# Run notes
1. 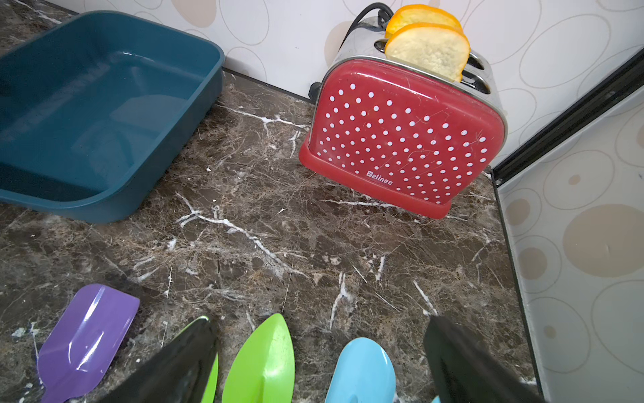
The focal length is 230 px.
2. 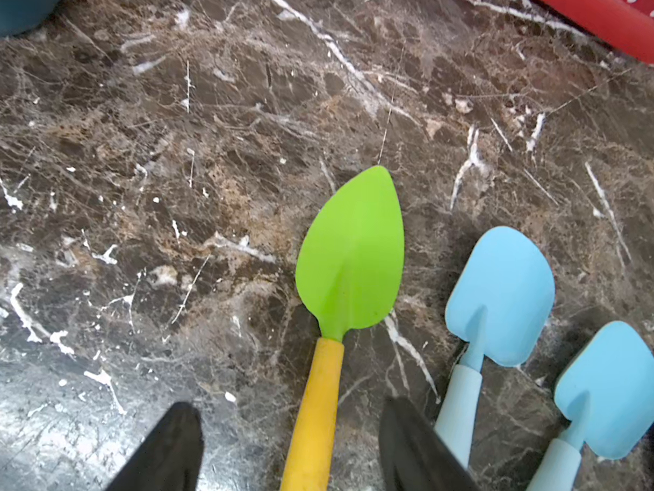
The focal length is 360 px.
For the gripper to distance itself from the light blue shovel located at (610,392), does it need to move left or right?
Left
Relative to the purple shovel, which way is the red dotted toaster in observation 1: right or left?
Right
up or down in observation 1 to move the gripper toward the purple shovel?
Down
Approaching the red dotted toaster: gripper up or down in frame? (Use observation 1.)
Up
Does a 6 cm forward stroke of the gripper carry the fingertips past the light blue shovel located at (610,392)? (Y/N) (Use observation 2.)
N
